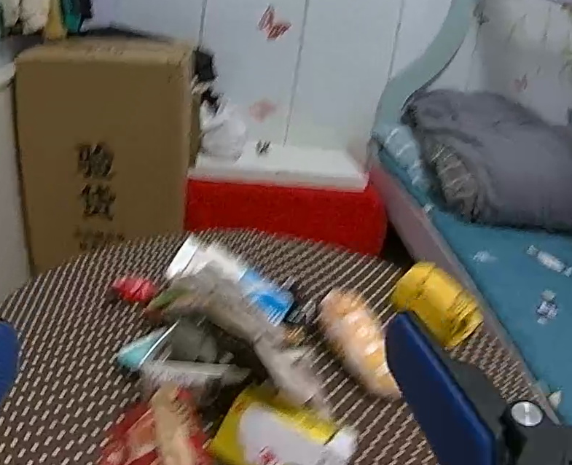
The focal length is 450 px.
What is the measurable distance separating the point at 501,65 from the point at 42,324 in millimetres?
2087

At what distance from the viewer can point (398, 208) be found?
5.406 ft

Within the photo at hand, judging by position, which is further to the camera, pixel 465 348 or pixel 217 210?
pixel 217 210

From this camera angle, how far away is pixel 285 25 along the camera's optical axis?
1627 millimetres

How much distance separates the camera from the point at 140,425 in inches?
10.39

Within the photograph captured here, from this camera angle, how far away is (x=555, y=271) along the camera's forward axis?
1.22m

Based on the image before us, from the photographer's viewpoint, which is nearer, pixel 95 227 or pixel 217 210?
pixel 95 227

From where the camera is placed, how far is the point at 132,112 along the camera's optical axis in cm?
101.6

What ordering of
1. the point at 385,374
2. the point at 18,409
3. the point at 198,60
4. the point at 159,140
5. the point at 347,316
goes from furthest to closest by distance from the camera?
the point at 198,60 → the point at 159,140 → the point at 347,316 → the point at 385,374 → the point at 18,409

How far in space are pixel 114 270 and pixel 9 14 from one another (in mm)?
948

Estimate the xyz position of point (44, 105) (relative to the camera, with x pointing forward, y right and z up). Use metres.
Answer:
(0.964, -0.593, 0.314)

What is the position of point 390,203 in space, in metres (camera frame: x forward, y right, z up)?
(1.705, 0.409, 0.105)

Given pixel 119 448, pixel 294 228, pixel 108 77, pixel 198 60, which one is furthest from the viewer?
pixel 294 228

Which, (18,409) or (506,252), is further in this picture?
(506,252)

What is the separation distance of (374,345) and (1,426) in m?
0.32

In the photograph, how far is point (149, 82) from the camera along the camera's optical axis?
982 mm

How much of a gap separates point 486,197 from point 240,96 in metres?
1.02

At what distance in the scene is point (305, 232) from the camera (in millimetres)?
1683

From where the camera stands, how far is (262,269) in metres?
0.53

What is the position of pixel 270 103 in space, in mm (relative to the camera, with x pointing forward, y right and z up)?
(1783, -54, 523)

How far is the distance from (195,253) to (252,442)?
17.0 centimetres

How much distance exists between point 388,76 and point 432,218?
0.71 meters

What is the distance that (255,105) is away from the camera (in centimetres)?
177.6
